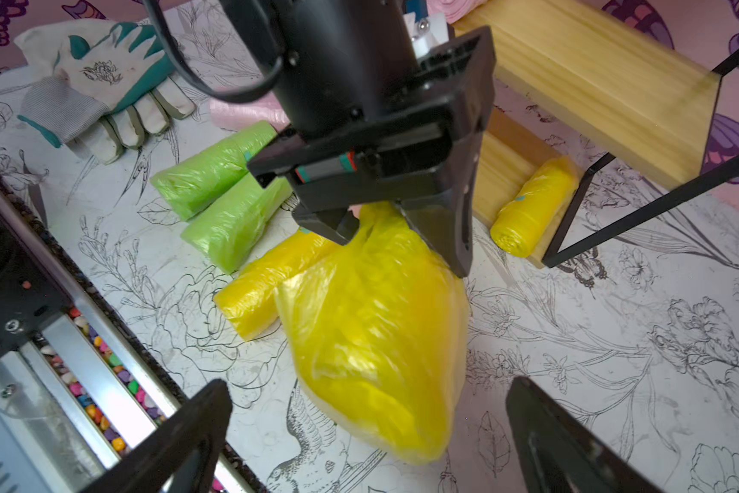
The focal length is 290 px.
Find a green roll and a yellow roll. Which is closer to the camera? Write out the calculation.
Green roll: pixel (200, 179), depth ≈ 31.1 cm
Yellow roll: pixel (526, 216), depth ≈ 34.8 cm
Depths: 31.1 < 34.8
Closer to the camera: green roll
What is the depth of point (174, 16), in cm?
48.5
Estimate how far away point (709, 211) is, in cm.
48.0
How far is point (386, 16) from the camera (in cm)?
9.0
